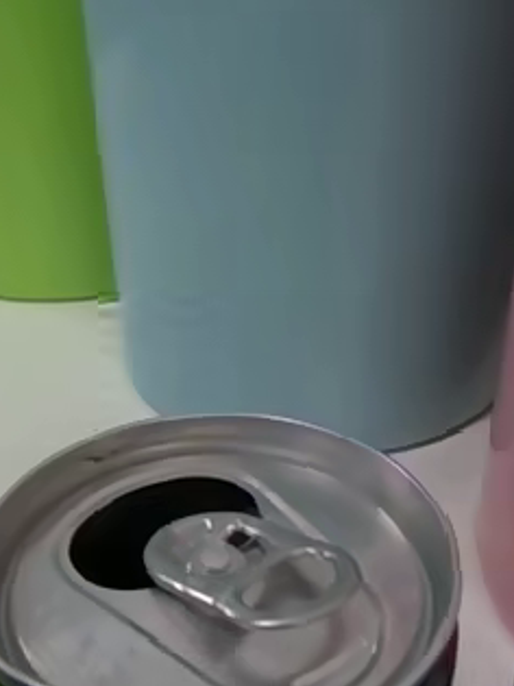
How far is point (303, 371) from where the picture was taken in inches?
10.86

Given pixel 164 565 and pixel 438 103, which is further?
pixel 438 103

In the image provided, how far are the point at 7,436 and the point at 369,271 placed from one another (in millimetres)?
137

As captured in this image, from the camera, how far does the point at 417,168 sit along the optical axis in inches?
9.52

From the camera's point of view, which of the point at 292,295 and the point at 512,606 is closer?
the point at 512,606

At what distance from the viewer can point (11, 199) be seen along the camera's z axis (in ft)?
1.211

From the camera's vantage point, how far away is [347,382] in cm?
27.7

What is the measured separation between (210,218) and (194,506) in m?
0.167

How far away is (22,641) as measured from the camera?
0.080 metres

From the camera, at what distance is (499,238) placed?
0.869ft

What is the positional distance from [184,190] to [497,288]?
102mm

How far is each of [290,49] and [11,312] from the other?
0.679 ft

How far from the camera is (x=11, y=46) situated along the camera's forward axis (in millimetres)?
336

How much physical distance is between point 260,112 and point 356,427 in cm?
10.7

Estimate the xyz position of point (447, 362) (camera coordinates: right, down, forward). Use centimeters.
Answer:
(6.1, 0.7, 28.0)

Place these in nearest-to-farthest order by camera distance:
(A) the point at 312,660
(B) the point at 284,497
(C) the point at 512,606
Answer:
1. (A) the point at 312,660
2. (B) the point at 284,497
3. (C) the point at 512,606

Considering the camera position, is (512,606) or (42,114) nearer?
(512,606)

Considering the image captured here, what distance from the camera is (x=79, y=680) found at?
7.6 cm

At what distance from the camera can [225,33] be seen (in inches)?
9.07

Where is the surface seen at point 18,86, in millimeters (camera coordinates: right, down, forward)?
(-94, -101, 344)

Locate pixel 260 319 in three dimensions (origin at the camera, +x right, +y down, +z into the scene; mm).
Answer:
(1, -7, 270)

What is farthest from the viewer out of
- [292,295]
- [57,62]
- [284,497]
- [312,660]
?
[57,62]
